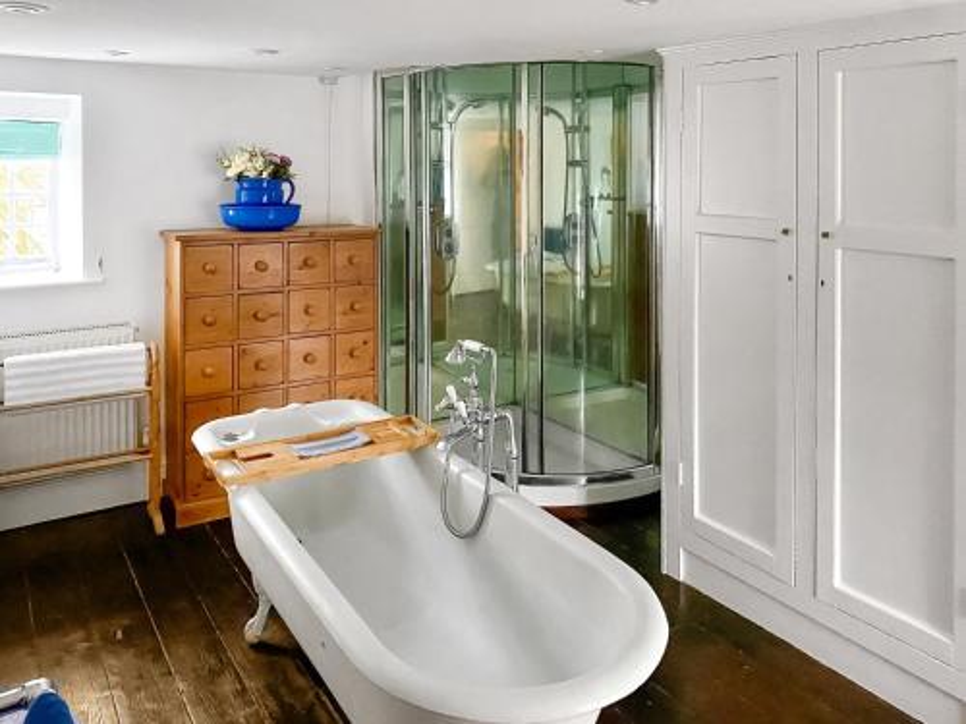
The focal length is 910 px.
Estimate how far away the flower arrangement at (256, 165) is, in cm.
417.2
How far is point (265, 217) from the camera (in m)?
4.16
